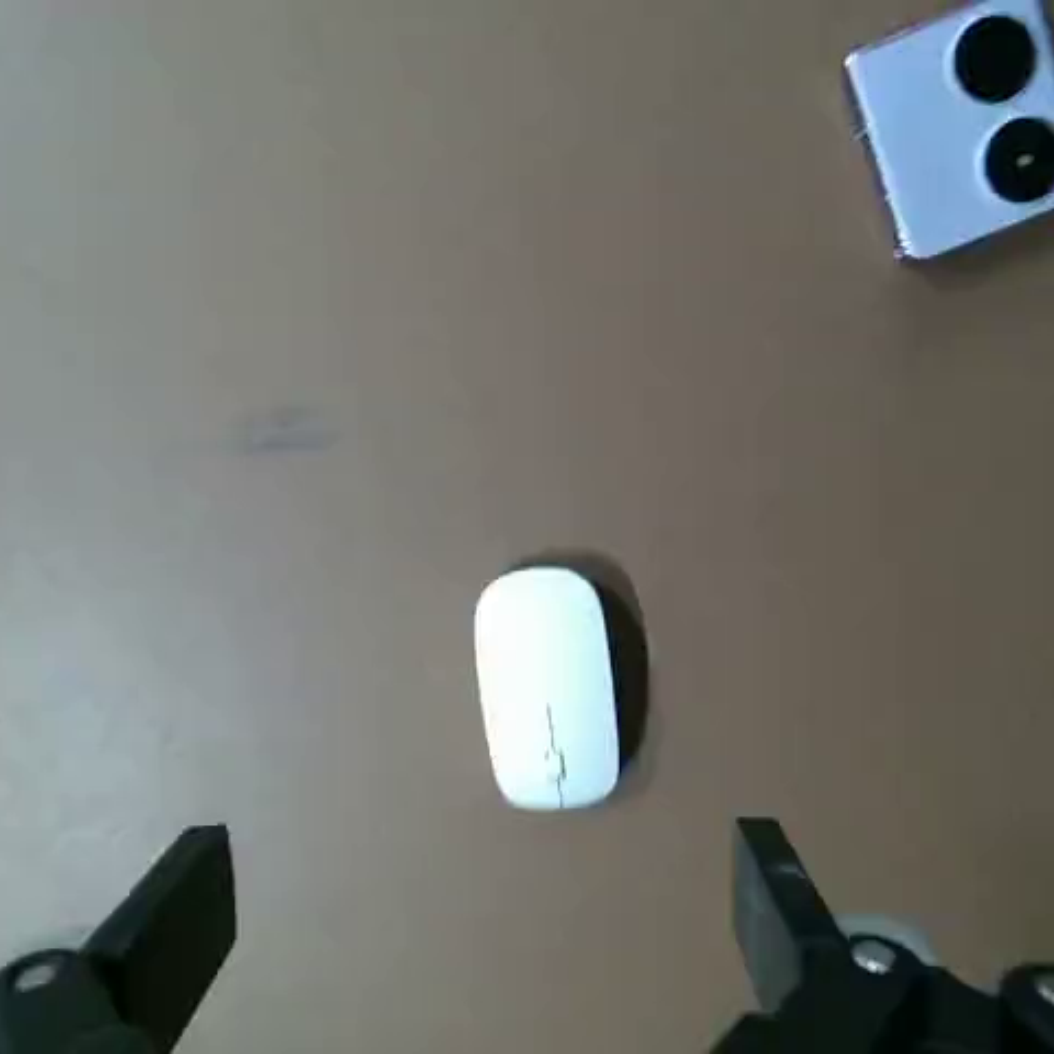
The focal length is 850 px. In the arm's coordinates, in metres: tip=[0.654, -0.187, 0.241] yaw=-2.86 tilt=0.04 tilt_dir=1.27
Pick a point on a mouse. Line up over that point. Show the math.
Mouse: at (545, 679)
Going straight down, the gripper lands at: (529, 582)
Offset right in the image ~ 0.006 m
Offset up in the image ~ -0.042 m
Image right, in the arm's axes = (cos(yaw), sin(yaw)) = (cos(-2.86), sin(-2.86)) = (-0.961, -0.278)
Image up, in the arm's axes = (-sin(yaw), cos(yaw)) = (0.278, -0.961)
Move = offset right * image right + offset up * image up = 0.006 * (-0.961, -0.278) + (-0.042) * (0.278, -0.961) = (-0.017, 0.039) m
Target = tip + move = (0.654, -0.187) + (-0.017, 0.039) = (0.637, -0.148) m
Distance to move = sqrt((-0.017)**2 + 0.039**2) = 0.043 m
Lined up already (within 0.02 m)? 0.043 >= 0.02, so no
